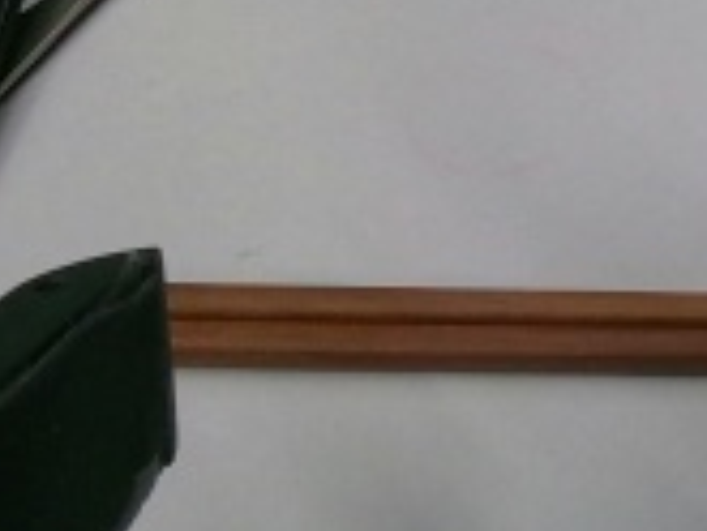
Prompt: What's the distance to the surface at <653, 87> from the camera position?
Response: Approximately 0.19 m.

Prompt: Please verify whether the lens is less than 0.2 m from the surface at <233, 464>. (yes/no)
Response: Yes.

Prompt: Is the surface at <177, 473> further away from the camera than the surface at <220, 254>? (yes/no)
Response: No.

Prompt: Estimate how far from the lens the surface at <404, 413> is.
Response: Approximately 0.16 m.

